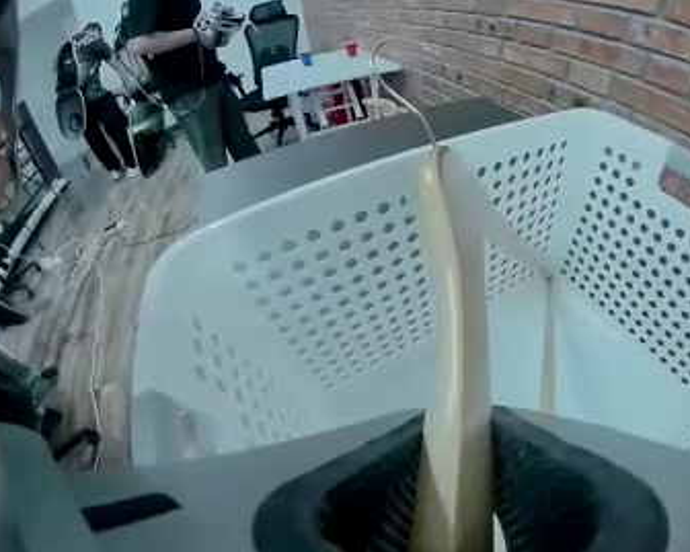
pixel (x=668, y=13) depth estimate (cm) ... 21
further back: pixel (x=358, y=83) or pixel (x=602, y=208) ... pixel (x=358, y=83)
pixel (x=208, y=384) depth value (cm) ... 16
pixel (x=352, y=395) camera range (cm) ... 30
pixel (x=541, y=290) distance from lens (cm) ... 32
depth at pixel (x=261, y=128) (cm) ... 288
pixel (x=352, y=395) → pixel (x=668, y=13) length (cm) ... 72
